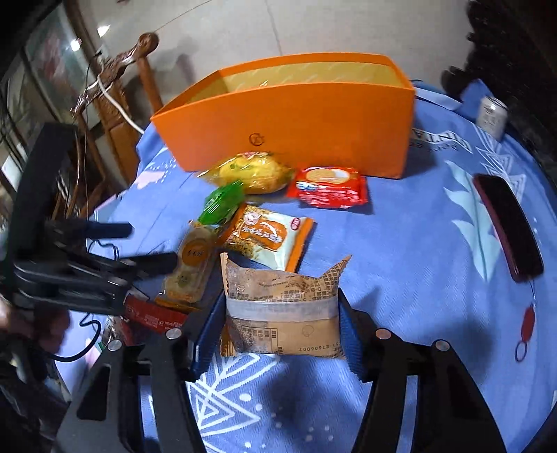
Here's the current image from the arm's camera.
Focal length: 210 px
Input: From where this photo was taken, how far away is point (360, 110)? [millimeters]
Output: 165
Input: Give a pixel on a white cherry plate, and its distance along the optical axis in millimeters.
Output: Not in this picture
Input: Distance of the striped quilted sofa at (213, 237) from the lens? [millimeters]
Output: Not in this picture
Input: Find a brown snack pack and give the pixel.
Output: (282, 313)
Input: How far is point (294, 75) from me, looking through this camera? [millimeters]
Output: 318
